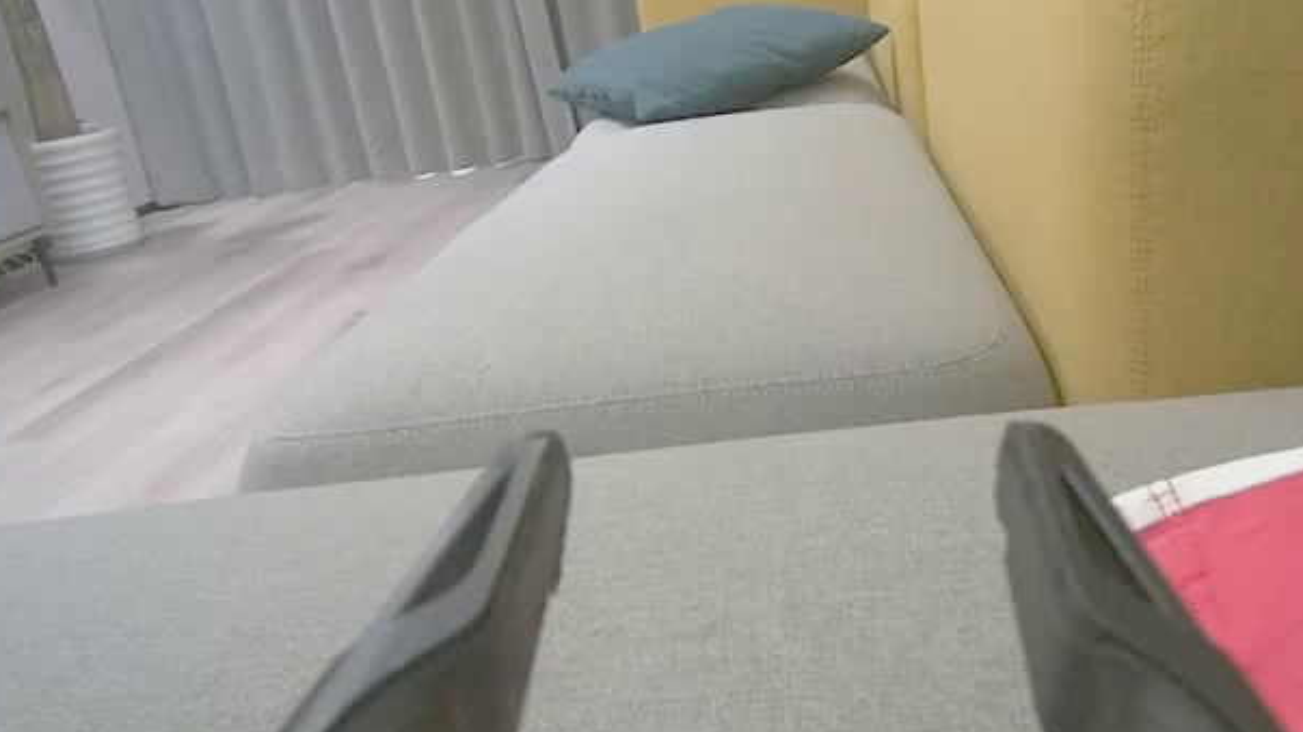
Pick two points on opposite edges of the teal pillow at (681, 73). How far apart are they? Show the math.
Physical size ≈ 53.4 cm
Edge pixels: (573, 106), (863, 18)
Apparent size = √((863 - 573)² + (106 - 18)²) = 303 px
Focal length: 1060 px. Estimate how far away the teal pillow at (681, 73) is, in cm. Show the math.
Depth = focal length × physical size / apparent size = 1060 × 53.4 / 303 = 186.8 cm
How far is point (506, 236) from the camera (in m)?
1.046
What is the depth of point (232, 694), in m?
0.350
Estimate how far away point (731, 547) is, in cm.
39.5
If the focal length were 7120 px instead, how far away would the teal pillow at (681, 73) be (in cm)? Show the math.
Depth = focal length × physical size / apparent size = 7120 × 53.4 / 303 = 1254.8 cm
